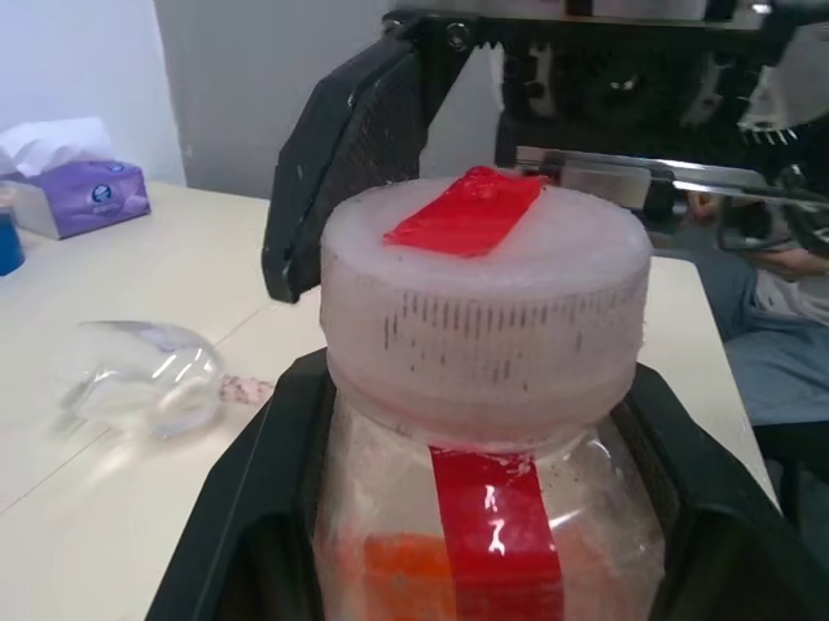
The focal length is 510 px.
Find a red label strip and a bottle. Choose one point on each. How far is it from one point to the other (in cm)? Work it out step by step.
Red label strip: pixel (470, 219), depth: about 6.6 cm
Bottle: pixel (456, 382), depth: about 5.6 cm
Offset in the image plane: about 2.0 cm
Depth offset = 6.6 - 5.6 = 1.0 cm
Distance = sqrt(offset in the image plane^2 + depth offset^2) = sqrt(2.0^2 + 1.0^2) = 2.2 cm
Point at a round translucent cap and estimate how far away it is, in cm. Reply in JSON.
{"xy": [505, 348], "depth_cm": 5.4}
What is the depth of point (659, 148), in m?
0.115
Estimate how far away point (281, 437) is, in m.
0.064
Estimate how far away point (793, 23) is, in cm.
9.8
